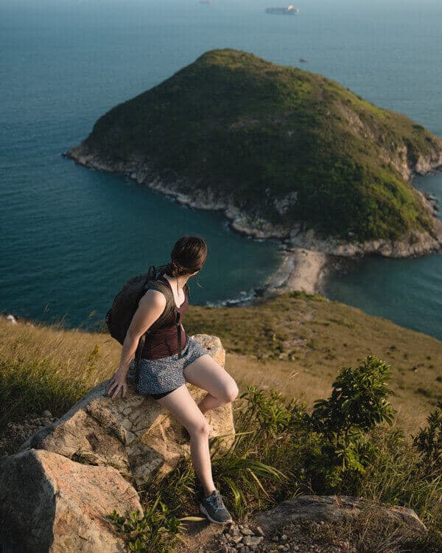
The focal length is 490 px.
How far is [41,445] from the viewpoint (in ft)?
18.8

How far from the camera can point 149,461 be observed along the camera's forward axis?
20.1 feet

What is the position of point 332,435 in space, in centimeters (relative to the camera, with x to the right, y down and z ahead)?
(148, 211, 656)

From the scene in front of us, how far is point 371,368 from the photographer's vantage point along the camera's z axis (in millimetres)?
6285

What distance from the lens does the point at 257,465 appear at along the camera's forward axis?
626 centimetres

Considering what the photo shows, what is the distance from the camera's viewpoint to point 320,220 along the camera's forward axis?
233 feet

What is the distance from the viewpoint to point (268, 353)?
127 ft

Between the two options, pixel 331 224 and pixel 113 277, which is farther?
pixel 331 224

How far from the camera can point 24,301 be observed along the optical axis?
170 ft

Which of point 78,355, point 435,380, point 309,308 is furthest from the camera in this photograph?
point 309,308

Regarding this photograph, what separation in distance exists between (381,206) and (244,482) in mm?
71495

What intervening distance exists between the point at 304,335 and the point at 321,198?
33.8 meters

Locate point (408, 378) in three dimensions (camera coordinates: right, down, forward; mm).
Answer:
(13736, 7475, 36188)

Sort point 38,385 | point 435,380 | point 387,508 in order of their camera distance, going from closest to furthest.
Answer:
point 387,508
point 38,385
point 435,380

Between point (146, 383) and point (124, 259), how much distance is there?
5886cm

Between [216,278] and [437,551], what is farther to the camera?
[216,278]

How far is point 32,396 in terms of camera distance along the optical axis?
24.7 feet

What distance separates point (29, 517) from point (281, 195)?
2834 inches

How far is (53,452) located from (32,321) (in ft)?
75.5

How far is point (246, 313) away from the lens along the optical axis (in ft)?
159

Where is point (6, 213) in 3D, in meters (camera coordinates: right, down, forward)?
(-30.95, -9.11, 71.44)

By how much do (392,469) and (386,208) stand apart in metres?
70.5

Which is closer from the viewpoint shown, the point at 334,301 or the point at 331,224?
the point at 334,301
